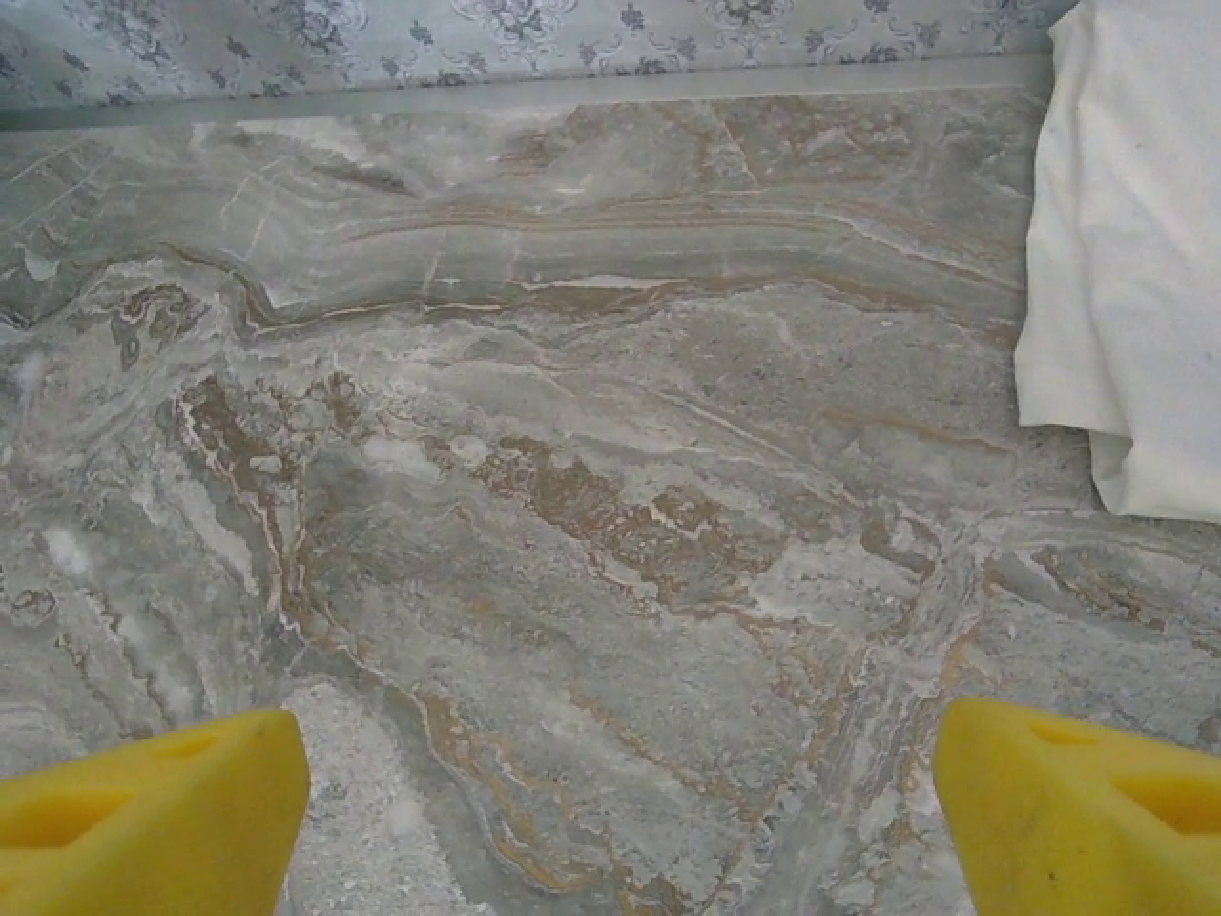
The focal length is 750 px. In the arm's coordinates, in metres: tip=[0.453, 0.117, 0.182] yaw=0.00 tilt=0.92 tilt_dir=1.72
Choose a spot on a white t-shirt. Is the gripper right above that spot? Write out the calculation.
White t-shirt: at (1136, 249)
Spot straight below the gripper: (719, 795)
Gap right in the image ≈ 0.164 m
Gap up in the image ≈ 0.173 m
Image right, in the arm's axes = (cos(yaw), sin(yaw)) = (cos(0.00), sin(0.00)) = (1.000, 0.000)
Image up, in the arm's axes = (-sin(yaw), cos(yaw)) = (0.000, 1.000)
Move = gap right · image right + gap up · image up = 0.164 · (1.000, 0.000) + 0.173 · (0.000, 1.000) = (0.164, 0.173) m
Goal = tip + move = (0.453, 0.117) + (0.164, 0.173) = (0.617, 0.290) m
Length of the move = √(0.164² + 0.173²) = 0.238 m
Lined up (within 0.02 m)? 0.238 ≥ 0.02, so no
